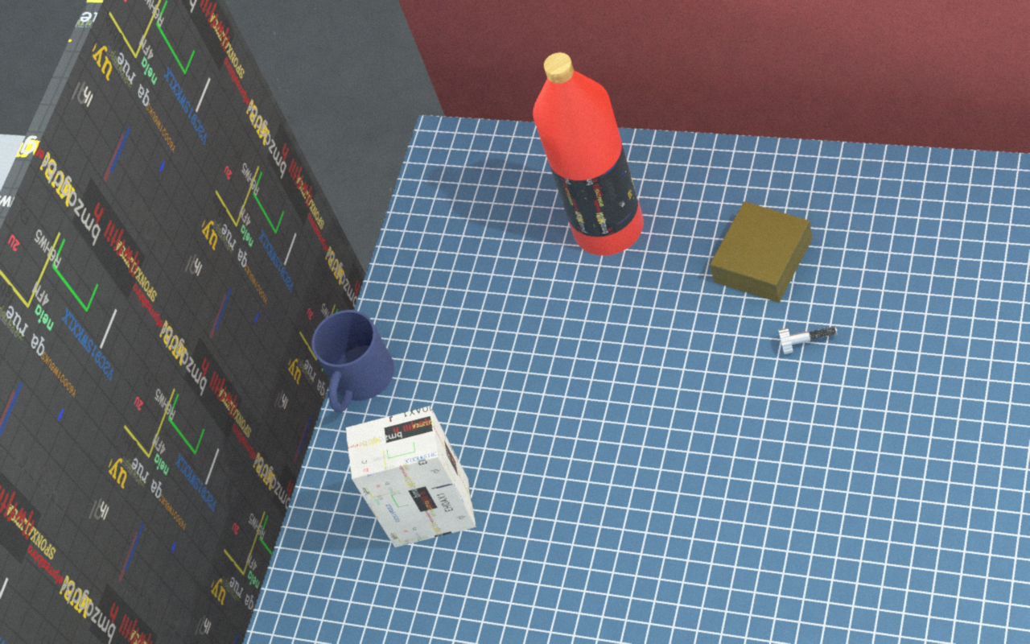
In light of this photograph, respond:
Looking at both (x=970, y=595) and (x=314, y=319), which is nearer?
(x=970, y=595)

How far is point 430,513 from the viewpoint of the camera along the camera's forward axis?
2.09m

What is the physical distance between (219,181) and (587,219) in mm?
504

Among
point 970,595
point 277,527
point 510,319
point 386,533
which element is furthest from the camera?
point 277,527

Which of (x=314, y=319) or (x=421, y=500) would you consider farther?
(x=314, y=319)

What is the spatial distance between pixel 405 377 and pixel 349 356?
0.261 ft

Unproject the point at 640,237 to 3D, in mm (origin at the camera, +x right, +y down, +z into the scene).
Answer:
(153, -102, 2299)

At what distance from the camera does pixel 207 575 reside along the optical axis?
98.14 inches

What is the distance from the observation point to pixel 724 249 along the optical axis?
221.5cm

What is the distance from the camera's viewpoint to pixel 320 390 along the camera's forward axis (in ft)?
9.14

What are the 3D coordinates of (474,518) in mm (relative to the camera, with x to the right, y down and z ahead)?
(-46, 223, 2141)

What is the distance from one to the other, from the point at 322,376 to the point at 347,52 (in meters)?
1.17

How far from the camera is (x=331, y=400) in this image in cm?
220.0

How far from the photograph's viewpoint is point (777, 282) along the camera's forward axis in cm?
217.7

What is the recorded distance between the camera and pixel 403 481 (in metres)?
2.03

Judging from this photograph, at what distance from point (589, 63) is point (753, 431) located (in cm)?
57.0

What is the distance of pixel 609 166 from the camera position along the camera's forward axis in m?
2.17

